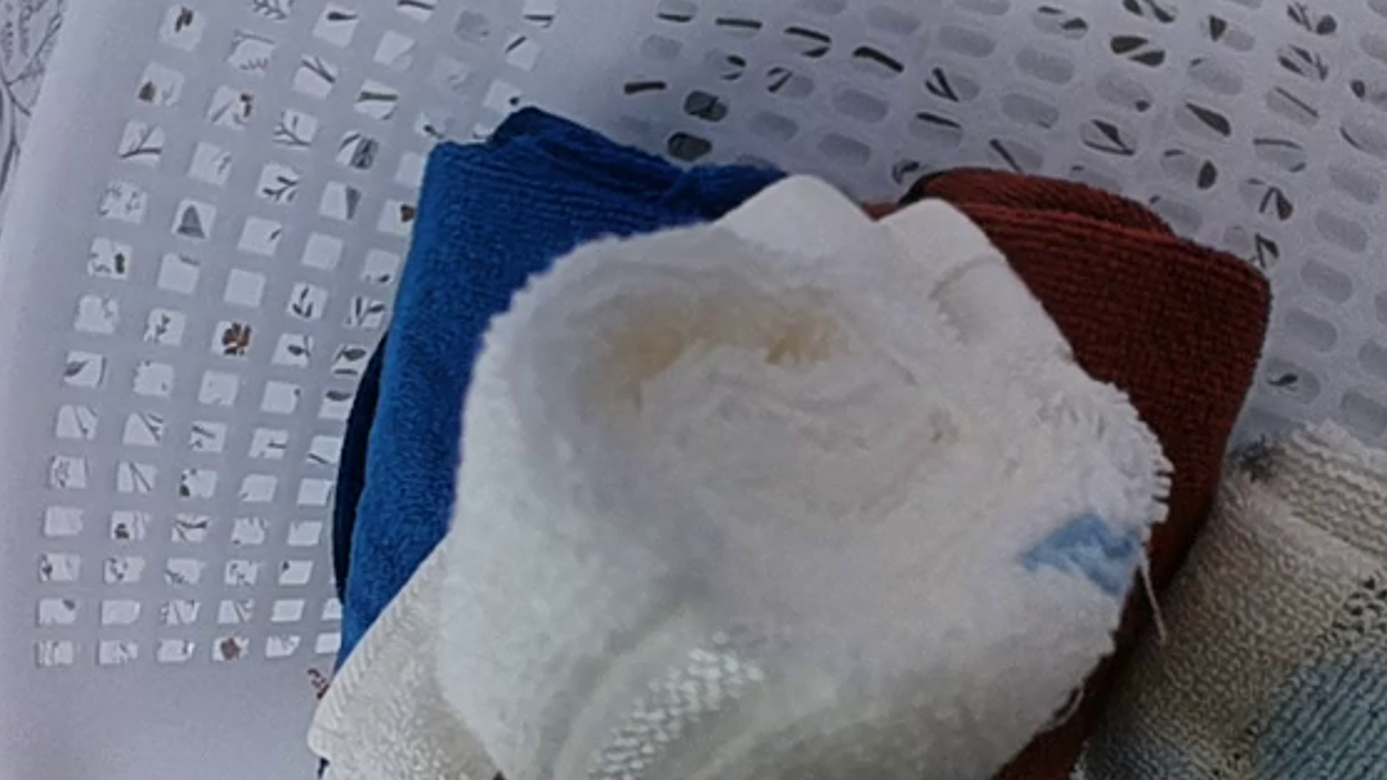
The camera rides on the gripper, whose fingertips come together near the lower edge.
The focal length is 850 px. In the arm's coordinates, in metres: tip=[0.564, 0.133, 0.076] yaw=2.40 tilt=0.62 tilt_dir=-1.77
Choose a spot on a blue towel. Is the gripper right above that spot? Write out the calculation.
Blue towel: at (511, 203)
Where the gripper would land: (734, 769)
Error right in the picture ~ -0.037 m
Error up in the picture ~ 0.075 m
Picture right, in the arm's axes = (cos(yaw), sin(yaw)) = (cos(2.40), sin(2.40)) = (-0.737, 0.675)
Picture up, in the arm's axes = (-sin(yaw), cos(yaw)) = (-0.675, -0.737)
Move = error right * picture right + error up * picture up = -0.037 * (-0.737, 0.675) + 0.075 * (-0.675, -0.737) = (-0.023, -0.080) m
New position = tip + move = (0.564, 0.133) + (-0.023, -0.080) = (0.541, 0.053) m
Length of the move = sqrt((-0.023)**2 + (-0.080)**2) = 0.083 m
Lined up (within 0.02 m)? 0.083 >= 0.02, so no
